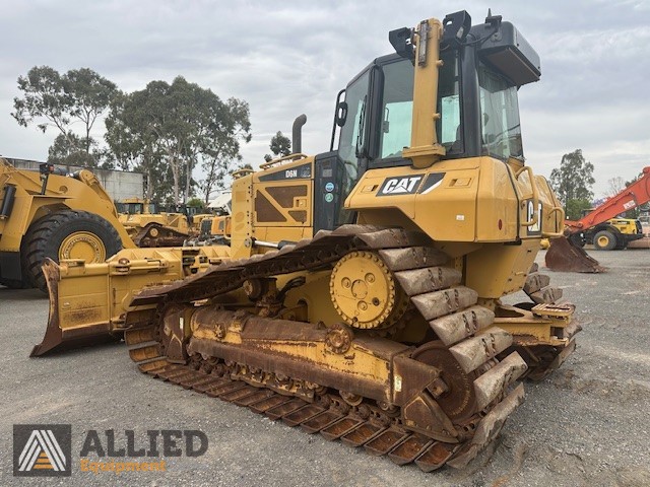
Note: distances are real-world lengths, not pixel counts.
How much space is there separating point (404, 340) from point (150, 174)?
40.7m

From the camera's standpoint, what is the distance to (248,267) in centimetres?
400

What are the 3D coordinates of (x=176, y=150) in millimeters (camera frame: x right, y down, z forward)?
(-12300, -7682, 38625)

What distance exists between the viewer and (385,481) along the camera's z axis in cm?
273

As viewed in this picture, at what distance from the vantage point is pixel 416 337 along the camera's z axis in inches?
150

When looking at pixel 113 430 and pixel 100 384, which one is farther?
pixel 100 384

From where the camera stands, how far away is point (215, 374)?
446 centimetres

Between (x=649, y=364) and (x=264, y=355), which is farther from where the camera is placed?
(x=649, y=364)

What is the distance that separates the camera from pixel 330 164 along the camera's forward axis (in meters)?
4.21

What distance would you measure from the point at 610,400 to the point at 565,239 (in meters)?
11.4

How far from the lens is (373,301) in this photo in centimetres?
315

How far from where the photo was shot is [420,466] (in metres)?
2.82

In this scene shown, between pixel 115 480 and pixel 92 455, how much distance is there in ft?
1.28

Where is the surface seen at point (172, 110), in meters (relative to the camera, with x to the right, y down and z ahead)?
(-12.10, -10.58, 37.00)

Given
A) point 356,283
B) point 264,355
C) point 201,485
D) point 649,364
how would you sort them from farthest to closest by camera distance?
point 649,364
point 264,355
point 356,283
point 201,485

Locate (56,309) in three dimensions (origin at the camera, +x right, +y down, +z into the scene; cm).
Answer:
(-295, 73, 512)

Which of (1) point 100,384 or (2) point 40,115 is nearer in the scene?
(1) point 100,384

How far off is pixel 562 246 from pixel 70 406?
45.3 feet

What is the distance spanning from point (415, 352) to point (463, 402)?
1.42ft

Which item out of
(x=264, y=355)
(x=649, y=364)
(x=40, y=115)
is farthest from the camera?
(x=40, y=115)

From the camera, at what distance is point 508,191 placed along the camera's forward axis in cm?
323

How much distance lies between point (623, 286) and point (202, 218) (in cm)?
1639

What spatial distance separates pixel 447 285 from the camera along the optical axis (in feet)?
10.3
